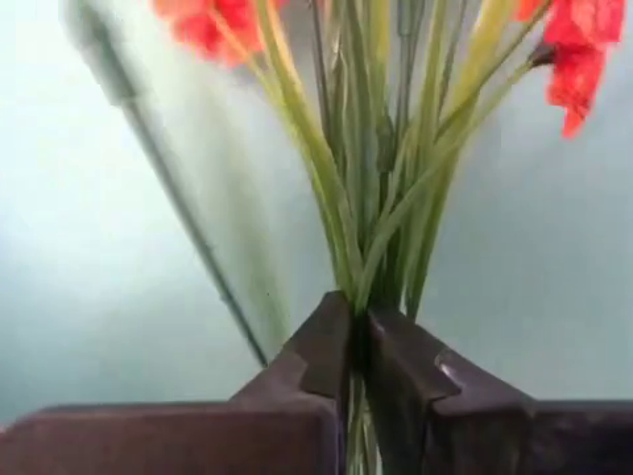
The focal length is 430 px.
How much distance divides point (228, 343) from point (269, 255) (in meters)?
0.037

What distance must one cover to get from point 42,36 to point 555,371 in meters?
0.209

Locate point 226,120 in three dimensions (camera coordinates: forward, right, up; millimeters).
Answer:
(143, -30, 39)

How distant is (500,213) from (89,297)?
0.488ft

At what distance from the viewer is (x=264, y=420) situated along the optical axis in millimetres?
35

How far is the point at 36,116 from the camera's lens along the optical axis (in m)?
0.146

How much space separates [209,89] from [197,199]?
0.037 metres

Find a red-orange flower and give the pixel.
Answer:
(575, 48)

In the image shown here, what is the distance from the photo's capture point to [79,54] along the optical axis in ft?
0.459

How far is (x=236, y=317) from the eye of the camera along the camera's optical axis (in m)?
0.155

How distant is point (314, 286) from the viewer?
0.500 ft

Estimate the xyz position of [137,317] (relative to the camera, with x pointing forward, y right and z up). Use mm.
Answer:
(156, -66, -29)

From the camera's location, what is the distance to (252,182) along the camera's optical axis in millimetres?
146

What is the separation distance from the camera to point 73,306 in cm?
15.7

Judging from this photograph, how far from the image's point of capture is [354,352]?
85mm
